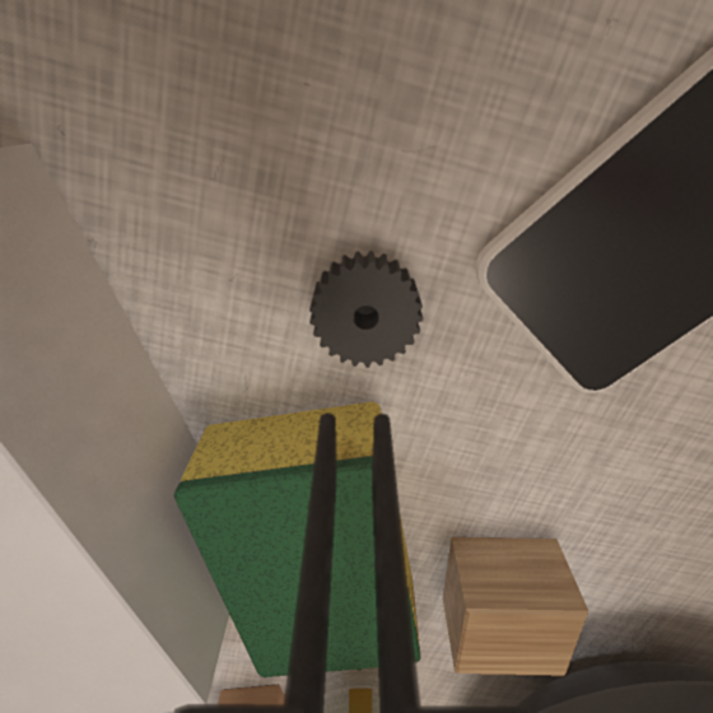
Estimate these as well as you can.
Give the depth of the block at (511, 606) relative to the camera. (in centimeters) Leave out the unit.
18.4

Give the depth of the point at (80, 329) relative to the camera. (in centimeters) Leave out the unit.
14.2

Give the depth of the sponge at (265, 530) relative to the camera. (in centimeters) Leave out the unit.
16.1

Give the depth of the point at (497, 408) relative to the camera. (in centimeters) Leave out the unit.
18.3

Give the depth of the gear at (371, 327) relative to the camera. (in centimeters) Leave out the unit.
15.5

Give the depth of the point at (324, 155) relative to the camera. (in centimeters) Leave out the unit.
14.2

